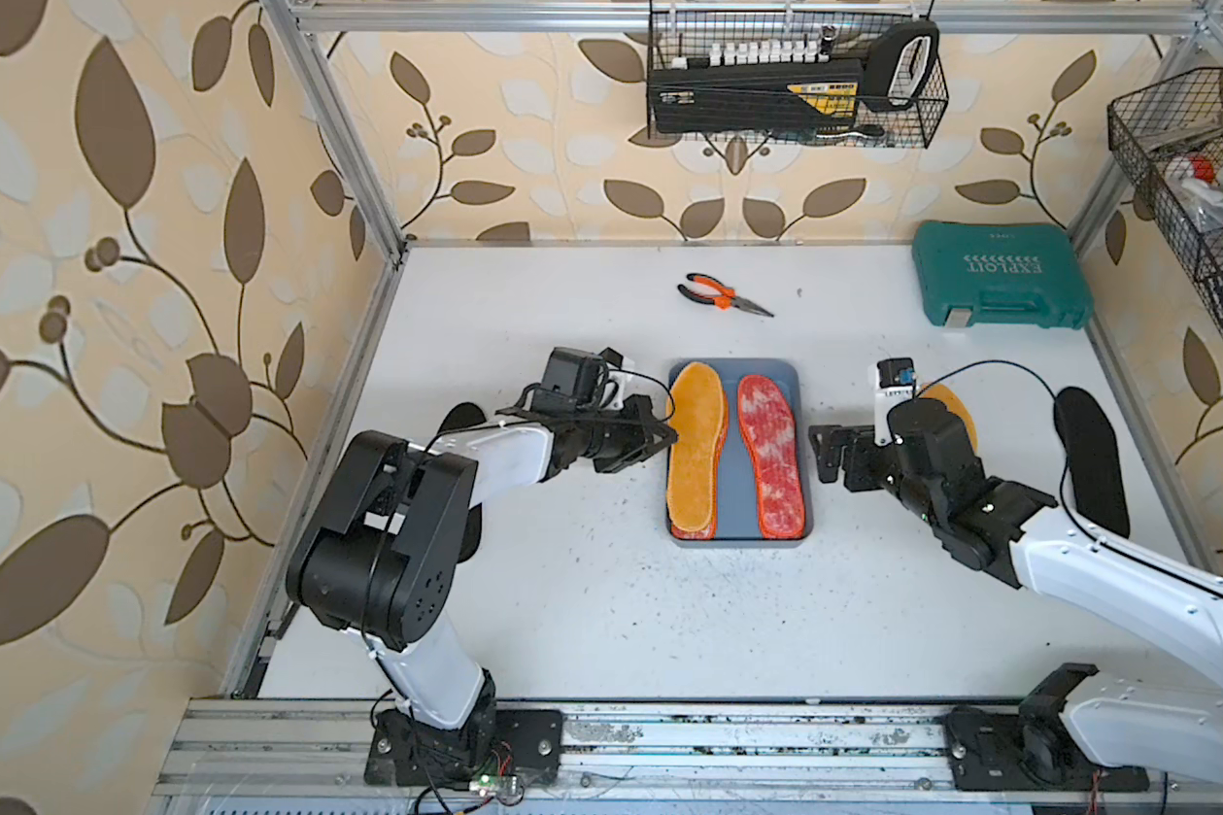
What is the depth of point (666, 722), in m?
0.784
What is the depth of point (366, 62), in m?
1.009
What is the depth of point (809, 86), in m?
0.825
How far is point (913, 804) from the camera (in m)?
0.729
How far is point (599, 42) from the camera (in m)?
0.980
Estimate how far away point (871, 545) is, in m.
0.903
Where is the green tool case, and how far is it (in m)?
(968, 272), 1.134 m
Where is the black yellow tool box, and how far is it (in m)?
(688, 95), 0.840 m
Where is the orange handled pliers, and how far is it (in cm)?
(723, 297), 114.4 cm
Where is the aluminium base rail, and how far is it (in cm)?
(204, 747), 77.1 cm
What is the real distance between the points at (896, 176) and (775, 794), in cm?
86.9
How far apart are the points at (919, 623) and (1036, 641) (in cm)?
13.1
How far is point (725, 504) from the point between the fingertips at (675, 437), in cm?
11.2
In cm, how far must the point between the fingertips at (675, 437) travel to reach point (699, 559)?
15.4
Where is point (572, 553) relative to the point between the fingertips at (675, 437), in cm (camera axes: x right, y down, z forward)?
-12.9, 13.8, -4.0
